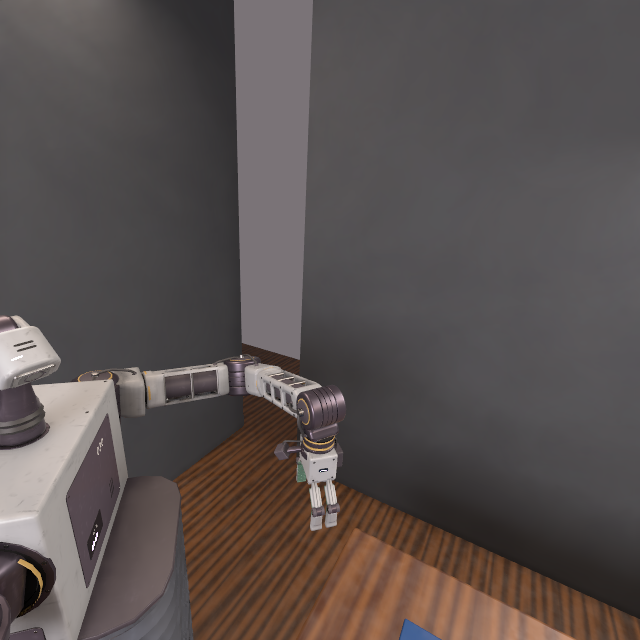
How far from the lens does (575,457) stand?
1410mm

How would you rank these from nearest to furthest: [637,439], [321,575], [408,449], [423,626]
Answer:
[423,626] → [637,439] → [321,575] → [408,449]

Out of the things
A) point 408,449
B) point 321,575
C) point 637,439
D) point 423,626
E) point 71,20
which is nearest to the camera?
point 423,626

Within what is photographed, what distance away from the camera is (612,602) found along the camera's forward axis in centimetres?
148.8

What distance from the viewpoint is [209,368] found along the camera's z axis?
90.7 centimetres

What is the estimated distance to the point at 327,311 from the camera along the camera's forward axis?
180.4 cm

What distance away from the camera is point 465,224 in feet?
4.538

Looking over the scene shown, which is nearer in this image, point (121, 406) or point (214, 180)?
point (121, 406)

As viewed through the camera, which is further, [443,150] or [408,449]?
[408,449]

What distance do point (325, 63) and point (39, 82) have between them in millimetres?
1066

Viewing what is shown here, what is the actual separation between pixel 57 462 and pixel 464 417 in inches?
60.77

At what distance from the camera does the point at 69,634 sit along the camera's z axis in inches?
18.83

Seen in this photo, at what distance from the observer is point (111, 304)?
1494mm

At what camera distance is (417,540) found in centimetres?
174.4

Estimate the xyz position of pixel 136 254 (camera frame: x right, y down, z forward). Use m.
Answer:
(-0.830, -0.296, 1.549)

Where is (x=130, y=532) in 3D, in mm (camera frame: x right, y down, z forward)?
(-365, 409, 659)

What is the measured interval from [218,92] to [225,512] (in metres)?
2.209

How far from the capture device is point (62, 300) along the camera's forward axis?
1.322 m

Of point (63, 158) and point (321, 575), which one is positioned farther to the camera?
point (321, 575)

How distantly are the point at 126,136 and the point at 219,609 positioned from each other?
78.03 inches

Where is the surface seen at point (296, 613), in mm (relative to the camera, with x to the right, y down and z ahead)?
(-97, 1206, 1406)

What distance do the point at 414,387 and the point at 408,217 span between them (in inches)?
31.59

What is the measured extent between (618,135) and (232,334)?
2028 millimetres
